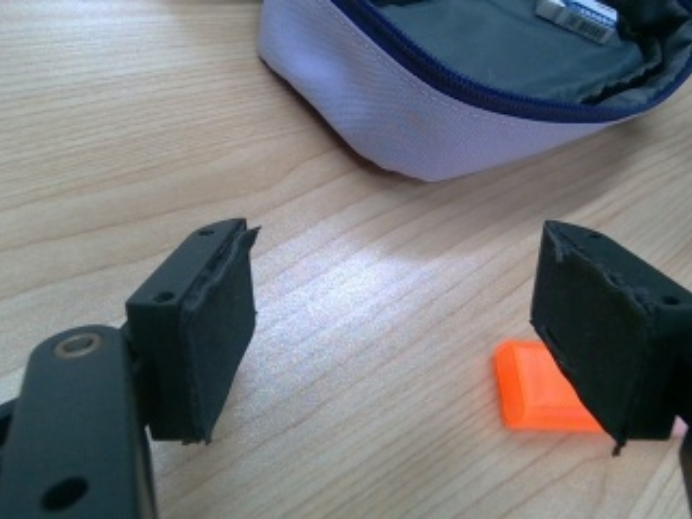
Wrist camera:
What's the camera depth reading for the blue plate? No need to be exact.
I can't tell, because I don't see any blue plate.
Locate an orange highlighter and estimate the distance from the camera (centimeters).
(539,390), 12 cm
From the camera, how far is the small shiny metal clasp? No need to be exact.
I can't find the small shiny metal clasp in this picture.
